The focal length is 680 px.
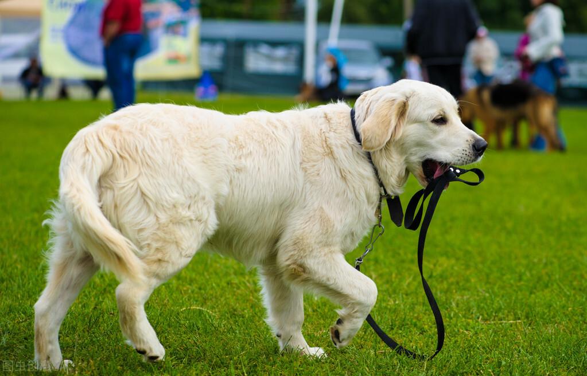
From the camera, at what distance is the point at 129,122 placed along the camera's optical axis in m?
3.02

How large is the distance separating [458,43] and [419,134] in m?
7.68

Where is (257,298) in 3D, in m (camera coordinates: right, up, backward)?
(-0.23, -0.73, -4.46)

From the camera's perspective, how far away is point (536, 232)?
21.2 feet

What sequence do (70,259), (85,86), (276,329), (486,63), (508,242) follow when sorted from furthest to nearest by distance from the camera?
1. (85,86)
2. (486,63)
3. (508,242)
4. (276,329)
5. (70,259)

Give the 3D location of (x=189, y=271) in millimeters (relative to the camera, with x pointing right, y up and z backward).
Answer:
(-751, -608, -4902)

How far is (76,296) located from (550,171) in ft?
30.1

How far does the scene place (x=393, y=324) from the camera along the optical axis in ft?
13.4

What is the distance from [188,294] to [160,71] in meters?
18.7

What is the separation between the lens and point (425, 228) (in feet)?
11.8

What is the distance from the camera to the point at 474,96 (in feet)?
48.6

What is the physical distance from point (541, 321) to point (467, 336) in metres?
0.54

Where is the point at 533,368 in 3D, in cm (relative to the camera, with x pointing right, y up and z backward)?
(119, -90, -337)

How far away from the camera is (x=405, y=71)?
25344mm

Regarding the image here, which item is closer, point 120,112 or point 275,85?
point 120,112

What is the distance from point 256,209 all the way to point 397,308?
5.00 feet

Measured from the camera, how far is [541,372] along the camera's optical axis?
3322 mm

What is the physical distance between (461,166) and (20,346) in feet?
7.84

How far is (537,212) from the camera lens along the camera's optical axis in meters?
7.42

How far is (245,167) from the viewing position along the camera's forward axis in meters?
3.13

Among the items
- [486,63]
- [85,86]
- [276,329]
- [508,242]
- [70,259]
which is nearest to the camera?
[70,259]

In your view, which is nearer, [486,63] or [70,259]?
[70,259]

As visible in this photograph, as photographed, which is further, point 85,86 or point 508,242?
point 85,86
